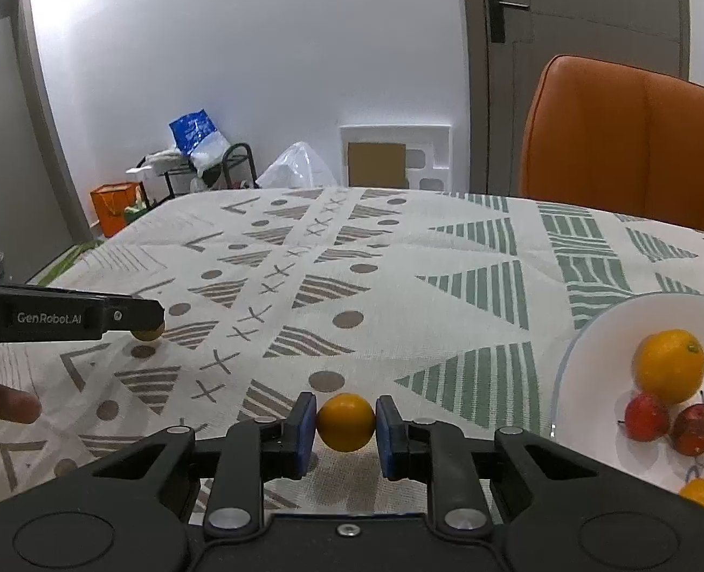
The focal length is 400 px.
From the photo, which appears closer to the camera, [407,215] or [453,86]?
[407,215]

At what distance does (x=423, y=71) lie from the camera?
4.489ft

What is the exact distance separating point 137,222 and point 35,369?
0.845ft

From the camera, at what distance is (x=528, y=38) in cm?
114.9

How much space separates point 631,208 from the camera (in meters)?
0.53

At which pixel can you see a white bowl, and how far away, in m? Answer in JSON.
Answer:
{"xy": [601, 339], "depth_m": 0.163}

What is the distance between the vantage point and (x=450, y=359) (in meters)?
0.20

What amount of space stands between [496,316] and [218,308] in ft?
0.60

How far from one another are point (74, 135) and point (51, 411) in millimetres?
2714

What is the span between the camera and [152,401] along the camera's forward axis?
0.662 ft

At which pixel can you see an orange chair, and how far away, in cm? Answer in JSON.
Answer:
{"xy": [644, 145], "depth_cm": 49.4}

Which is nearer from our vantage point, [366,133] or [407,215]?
[407,215]

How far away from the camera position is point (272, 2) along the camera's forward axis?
1361mm

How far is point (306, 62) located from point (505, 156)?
0.89 metres

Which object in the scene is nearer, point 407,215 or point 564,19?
point 407,215

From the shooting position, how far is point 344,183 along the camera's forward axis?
166.3cm

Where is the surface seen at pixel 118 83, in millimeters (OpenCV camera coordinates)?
(-1315, -1172, 1794)

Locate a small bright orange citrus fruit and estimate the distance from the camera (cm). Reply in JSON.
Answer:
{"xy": [345, 421], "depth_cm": 12.3}

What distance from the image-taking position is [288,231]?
1.178 ft

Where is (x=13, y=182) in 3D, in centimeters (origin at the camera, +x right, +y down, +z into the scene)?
(-210.4, -68.5, 178.4)
